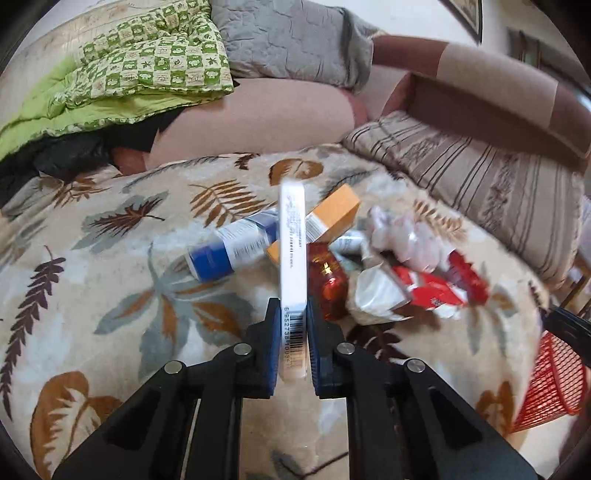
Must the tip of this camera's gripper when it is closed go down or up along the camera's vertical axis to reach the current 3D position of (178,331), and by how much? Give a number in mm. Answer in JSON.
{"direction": "down", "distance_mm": 37}

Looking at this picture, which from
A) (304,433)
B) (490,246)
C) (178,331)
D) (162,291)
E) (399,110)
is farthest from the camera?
(399,110)

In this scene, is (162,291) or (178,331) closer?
(178,331)

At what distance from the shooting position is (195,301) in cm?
19.0

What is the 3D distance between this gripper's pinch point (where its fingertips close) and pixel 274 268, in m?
0.11

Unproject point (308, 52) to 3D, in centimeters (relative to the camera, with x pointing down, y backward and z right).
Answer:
(-64.0, -55.1, 4.8)

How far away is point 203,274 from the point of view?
0.20m

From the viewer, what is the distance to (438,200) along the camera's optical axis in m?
0.45

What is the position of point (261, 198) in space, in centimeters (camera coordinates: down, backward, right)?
(-7.4, -34.5, -5.1)

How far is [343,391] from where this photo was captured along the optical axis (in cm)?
6.6

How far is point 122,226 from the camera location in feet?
0.81

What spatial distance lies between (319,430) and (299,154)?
21.90 inches

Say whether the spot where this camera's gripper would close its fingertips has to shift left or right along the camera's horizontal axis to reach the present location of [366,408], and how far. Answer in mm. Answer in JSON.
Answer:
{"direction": "right", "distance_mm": 21}

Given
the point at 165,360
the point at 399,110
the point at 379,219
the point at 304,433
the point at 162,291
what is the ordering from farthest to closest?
the point at 399,110, the point at 379,219, the point at 162,291, the point at 165,360, the point at 304,433

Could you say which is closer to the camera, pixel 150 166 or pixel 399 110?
pixel 150 166

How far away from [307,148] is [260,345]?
604mm

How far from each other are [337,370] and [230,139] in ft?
1.80

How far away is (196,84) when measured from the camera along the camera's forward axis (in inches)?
14.93

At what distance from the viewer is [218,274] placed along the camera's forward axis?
8.07 inches

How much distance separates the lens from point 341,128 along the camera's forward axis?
0.64 metres

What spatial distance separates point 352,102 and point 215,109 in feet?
1.55

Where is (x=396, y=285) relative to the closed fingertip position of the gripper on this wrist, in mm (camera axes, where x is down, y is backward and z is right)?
(-4, -32, 80)

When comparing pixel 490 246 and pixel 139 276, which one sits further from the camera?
pixel 490 246

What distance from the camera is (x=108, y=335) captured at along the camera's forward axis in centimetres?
13.9

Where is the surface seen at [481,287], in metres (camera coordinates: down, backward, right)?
(0.053, -0.211, 0.236)

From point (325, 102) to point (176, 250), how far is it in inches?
24.55

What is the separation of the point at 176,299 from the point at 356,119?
73.3 cm
